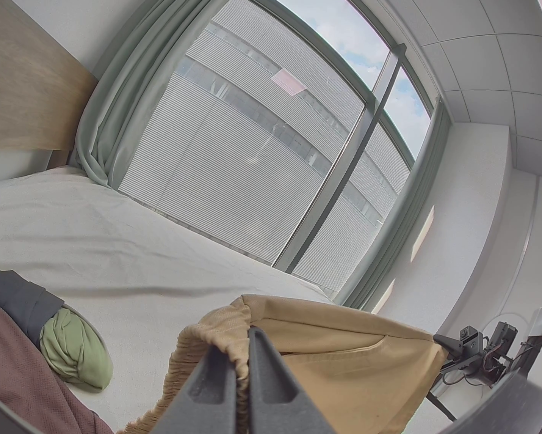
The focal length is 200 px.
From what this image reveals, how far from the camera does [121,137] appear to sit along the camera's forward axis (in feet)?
2.512

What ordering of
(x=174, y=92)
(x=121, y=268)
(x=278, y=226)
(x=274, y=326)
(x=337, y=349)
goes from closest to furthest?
(x=274, y=326), (x=337, y=349), (x=121, y=268), (x=174, y=92), (x=278, y=226)

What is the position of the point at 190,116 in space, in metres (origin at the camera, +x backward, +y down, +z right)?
(-1.044, -0.612, -0.462)

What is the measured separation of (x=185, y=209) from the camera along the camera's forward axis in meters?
1.166

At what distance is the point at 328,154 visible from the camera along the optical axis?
1550 mm

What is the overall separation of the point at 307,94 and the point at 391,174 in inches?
44.63

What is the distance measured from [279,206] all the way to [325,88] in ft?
3.285

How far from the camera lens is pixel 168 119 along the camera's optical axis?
99.0 centimetres

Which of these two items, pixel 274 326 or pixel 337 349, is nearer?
pixel 274 326

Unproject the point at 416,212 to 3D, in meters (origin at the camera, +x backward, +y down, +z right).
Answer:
(-1.862, -0.061, 1.542)

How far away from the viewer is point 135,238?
0.584m

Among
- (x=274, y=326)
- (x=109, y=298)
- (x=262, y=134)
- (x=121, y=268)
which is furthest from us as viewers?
(x=262, y=134)

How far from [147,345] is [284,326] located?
0.341m

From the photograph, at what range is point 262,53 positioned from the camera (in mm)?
1115

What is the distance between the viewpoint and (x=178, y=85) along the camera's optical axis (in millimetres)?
959

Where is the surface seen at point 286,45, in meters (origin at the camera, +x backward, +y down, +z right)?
(-1.166, -1.234, 0.158)

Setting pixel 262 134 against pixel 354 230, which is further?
pixel 354 230

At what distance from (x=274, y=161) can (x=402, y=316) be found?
1845 mm

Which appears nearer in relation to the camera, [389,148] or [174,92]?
[174,92]

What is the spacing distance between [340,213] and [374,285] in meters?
0.922

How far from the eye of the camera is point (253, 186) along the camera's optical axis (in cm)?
134.1

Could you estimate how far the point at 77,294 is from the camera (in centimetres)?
24.5

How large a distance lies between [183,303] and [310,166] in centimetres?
132.7
